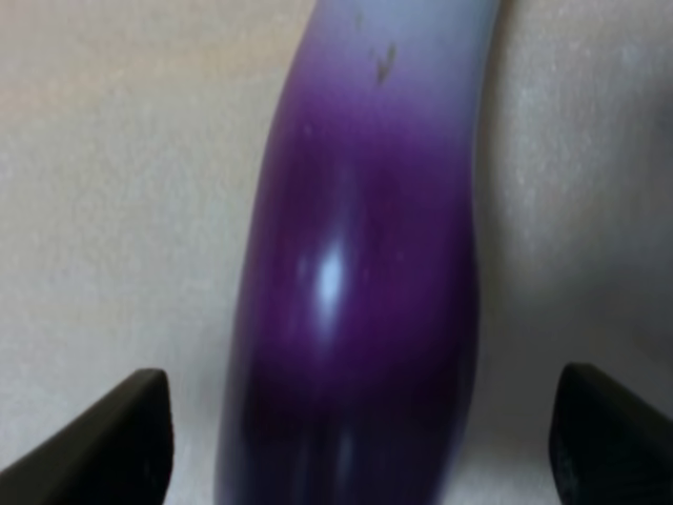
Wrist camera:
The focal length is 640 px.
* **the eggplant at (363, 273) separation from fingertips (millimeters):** 32
